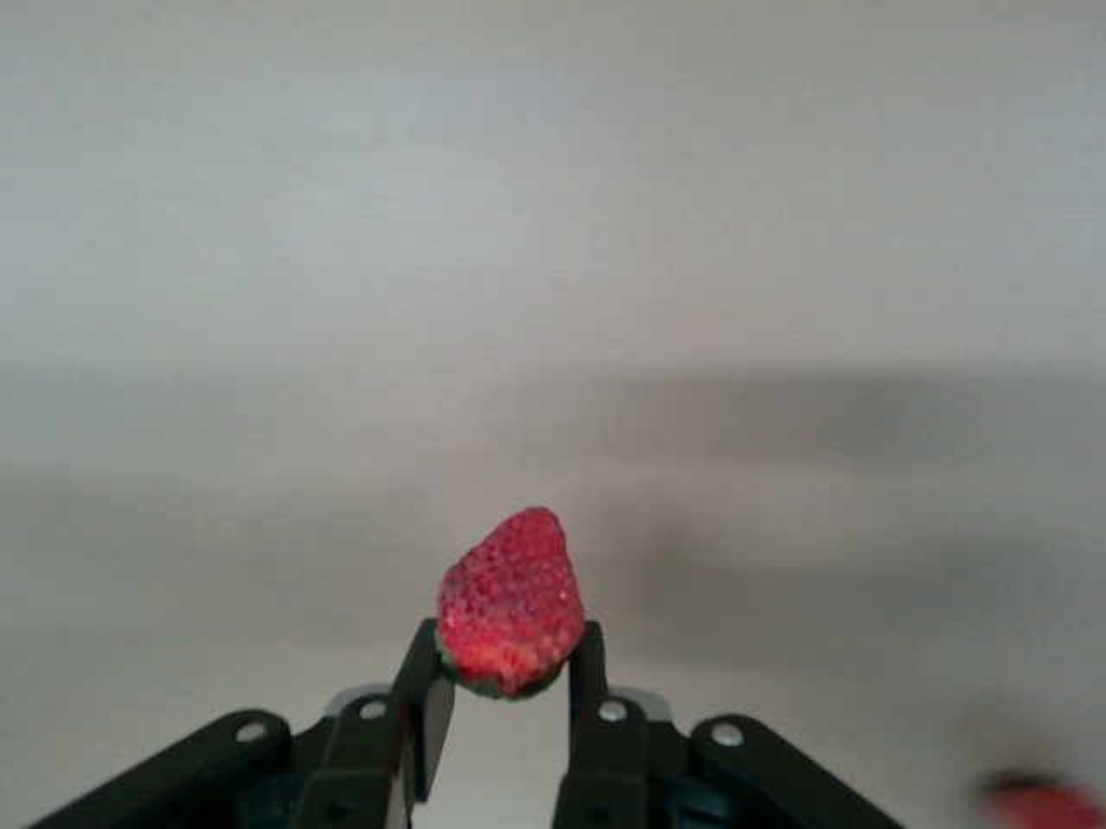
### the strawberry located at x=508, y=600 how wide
31 millimetres

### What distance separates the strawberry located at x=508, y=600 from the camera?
138 millimetres

